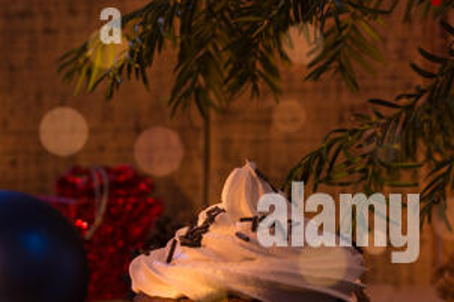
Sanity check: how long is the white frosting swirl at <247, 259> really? Roughly 7.6cm.
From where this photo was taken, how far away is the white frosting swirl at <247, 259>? 43.1cm.
